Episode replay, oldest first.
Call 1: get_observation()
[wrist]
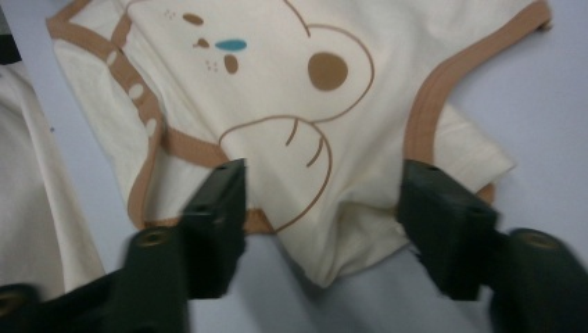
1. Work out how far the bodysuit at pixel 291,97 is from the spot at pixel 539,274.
4.8 inches
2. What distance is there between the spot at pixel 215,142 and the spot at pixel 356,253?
3.3 inches
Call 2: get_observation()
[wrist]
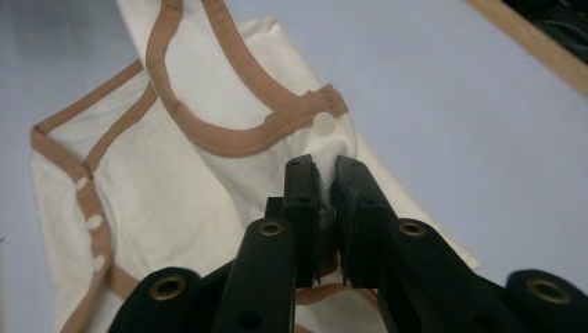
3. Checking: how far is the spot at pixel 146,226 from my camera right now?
7.4 inches
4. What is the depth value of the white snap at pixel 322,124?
4.1 inches
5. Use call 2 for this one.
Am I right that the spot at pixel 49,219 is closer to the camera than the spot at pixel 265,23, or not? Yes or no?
yes
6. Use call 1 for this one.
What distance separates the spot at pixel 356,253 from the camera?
4.8 inches
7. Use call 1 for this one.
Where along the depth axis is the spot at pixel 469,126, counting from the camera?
5.5 inches
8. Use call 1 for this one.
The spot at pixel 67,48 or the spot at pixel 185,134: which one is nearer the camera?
the spot at pixel 185,134
